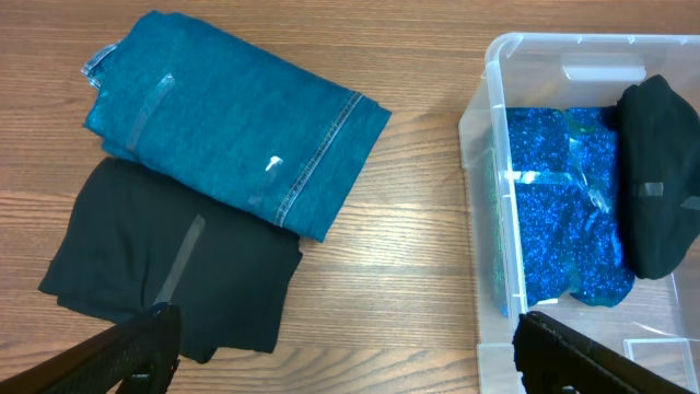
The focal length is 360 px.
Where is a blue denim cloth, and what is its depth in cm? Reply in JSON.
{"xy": [210, 111], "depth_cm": 38.0}
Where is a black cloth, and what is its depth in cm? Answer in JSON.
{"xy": [137, 211], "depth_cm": 37.0}
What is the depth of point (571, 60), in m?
0.349
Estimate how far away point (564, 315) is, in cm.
40.8
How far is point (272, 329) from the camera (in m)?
0.365
